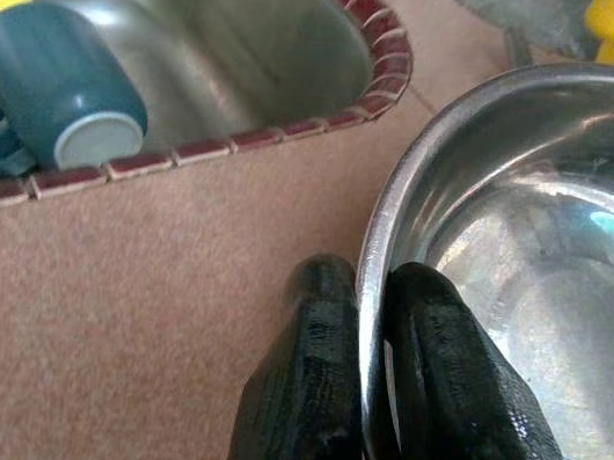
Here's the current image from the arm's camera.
What's the depth of pixel x=147, y=323 in this frame? Answer in a sentence. Answer: Pixel x=147, y=323 appears at a camera distance of 11.7 cm.
need distance pixel x=115, y=181 to the bowl at x=540, y=316
Answer in a sentence. Answer: distance from pixel x=115, y=181 to the bowl at x=540, y=316 is roughly 13.3 cm
Which is closer: pixel x=366, y=125, the bowl at x=540, y=316? Answer in a sentence. Answer: Checking pixel x=366, y=125 against the bowl at x=540, y=316, the one with less depth is the bowl at x=540, y=316.
Check whether pixel x=327, y=137 lies at a greater depth than pixel x=115, y=181. Answer: Yep
How far away does pixel x=232, y=321 sit from the point where this was shot? Answer in a sentence. Answer: Seen from the camera, pixel x=232, y=321 lies at a depth of 12.2 cm.
I'm checking: pixel x=599, y=78 further than 20 cm from the camera? Answer: Nope
